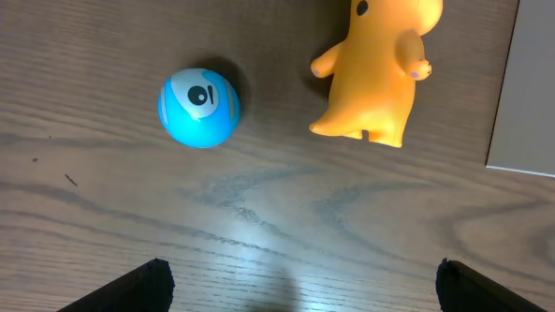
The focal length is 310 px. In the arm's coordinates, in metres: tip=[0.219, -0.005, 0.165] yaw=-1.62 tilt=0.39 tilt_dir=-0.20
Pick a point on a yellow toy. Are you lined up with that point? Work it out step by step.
Yellow toy: pixel (375, 69)
Spot straight below the gripper: (288, 192)
Error right in the image ≈ 0.056 m
Error up in the image ≈ 0.093 m
Image right, in the arm's axes = (cos(yaw), sin(yaw)) = (cos(-1.62), sin(-1.62)) = (-0.049, -0.999)
Image up, in the arm's axes = (-sin(yaw), cos(yaw)) = (0.999, -0.049)
Move = error right · image right + error up · image up = 0.056 · (-0.049, -0.999) + 0.093 · (0.999, -0.049) = (0.090, -0.061) m
New position = tip + move = (0.219, -0.005) + (0.090, -0.061) = (0.309, -0.066) m
Length of the move = √(0.090² + (-0.061)²) = 0.109 m
Lined up (within 0.02 m)? 0.109 ≥ 0.02, so no
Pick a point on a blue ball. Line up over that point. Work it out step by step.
Blue ball: pixel (199, 107)
Spot straight below the gripper: (288, 192)
Error right in the image ≈ -0.061 m
Error up in the image ≈ 0.066 m
Image right, in the arm's axes = (cos(yaw), sin(yaw)) = (cos(-1.62), sin(-1.62)) = (-0.049, -0.999)
Image up, in the arm's axes = (-sin(yaw), cos(yaw)) = (0.999, -0.049)
Move = error right · image right + error up · image up = -0.061 · (-0.049, -0.999) + 0.066 · (0.999, -0.049) = (0.069, 0.058) m
New position = tip + move = (0.219, -0.005) + (0.069, 0.058) = (0.288, 0.053) m
Length of the move = √(0.069² + 0.058²) = 0.090 m
Lined up to begin with (within 0.02 m)? 0.090 ≥ 0.02, so no
